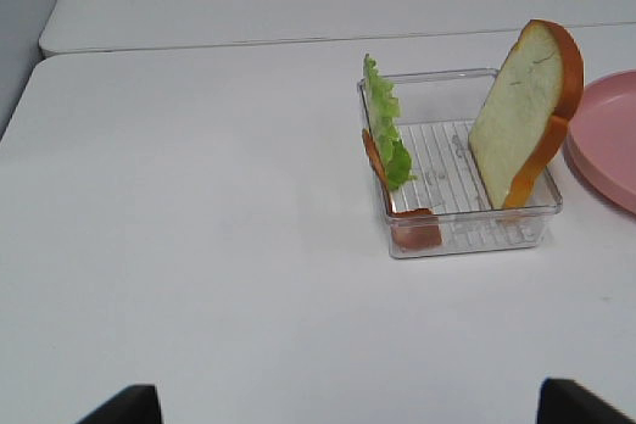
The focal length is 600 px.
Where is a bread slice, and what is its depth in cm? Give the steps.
Position in the image: (518, 130)
Edges: (488, 195), (566, 31)
Size in the image = sqrt((566 - 488)^2 + (195 - 31)^2) = 182 px
True size: about 13.8 cm
Distance from the camera = focal length * true size / size in the image = 600 * 13.8 / 182 = 45.5 cm
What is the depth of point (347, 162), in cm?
55.4
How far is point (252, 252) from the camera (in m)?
0.481
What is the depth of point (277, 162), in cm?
55.4
